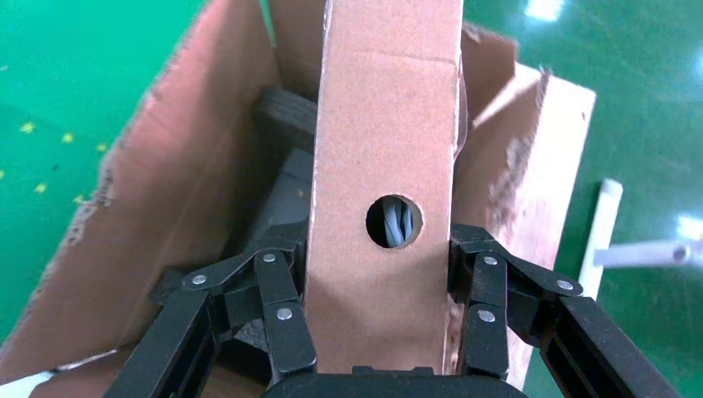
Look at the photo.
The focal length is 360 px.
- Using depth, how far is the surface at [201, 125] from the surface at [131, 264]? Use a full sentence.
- Going straight from the surface at [201, 125] to the surface at [131, 264] covers 0.154m.
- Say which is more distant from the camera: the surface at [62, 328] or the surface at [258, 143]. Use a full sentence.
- Ranking the surface at [62, 328] and the surface at [258, 143] by depth, the farther comes out as the surface at [258, 143].
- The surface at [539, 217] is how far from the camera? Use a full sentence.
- The range from the camera to the surface at [539, 217] is 1.100m.
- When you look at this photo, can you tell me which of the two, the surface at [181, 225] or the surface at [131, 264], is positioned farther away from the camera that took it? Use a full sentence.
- Out of the surface at [181, 225] and the surface at [131, 264], the one further from the camera is the surface at [181, 225].
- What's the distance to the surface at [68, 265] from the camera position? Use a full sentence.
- Relative to the camera, the surface at [68, 265] sits at a depth of 0.273m.
